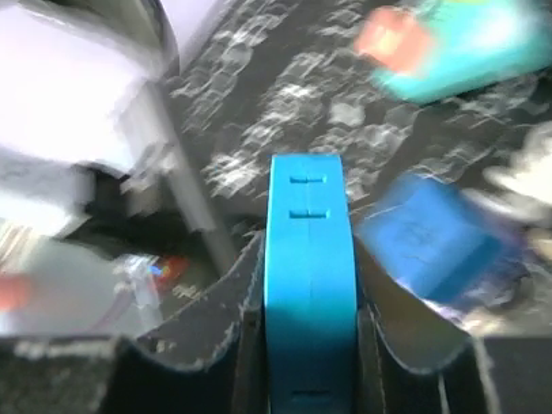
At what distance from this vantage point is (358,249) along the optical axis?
0.123 metres

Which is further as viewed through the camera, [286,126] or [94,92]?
[94,92]

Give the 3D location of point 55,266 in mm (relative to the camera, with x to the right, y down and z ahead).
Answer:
(-349, 94, 877)

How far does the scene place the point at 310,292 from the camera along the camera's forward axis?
0.095 metres

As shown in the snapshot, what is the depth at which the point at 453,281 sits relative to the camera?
335 mm

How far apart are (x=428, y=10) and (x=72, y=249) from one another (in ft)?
2.127

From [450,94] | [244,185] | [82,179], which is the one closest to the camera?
[450,94]

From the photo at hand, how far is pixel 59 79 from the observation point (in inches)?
31.68

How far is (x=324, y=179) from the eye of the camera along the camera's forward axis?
122 mm

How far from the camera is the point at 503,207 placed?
0.350 m

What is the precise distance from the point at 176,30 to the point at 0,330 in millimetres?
597

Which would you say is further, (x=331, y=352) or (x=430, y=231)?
(x=430, y=231)

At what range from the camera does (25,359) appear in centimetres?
3.5

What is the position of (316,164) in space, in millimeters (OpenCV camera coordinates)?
(10, -10, 126)

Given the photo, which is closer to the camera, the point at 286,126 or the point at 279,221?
the point at 279,221

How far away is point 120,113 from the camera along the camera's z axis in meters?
0.854

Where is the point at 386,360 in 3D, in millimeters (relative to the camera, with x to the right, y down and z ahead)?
(15, 21, 72)

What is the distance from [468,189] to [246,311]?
1.166ft

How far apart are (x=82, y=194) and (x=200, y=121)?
0.205 meters

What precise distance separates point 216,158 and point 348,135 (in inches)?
7.83

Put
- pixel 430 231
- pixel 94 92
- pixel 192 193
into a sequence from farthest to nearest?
1. pixel 94 92
2. pixel 192 193
3. pixel 430 231

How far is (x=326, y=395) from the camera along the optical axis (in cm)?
10.1

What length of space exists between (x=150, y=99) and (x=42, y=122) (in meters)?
0.183
